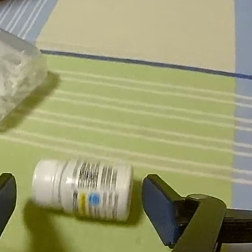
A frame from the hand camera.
<question>Checking: how far is the white pill bottle located at 82,189 from my camera right now? I need it in centimetres. Roughly is fine.</question>
<answer>14 centimeters</answer>
<question>The white pill bottle located at 82,189, length end to end? I need it in centimetres. Roughly is fine.</question>
<answer>4 centimeters</answer>
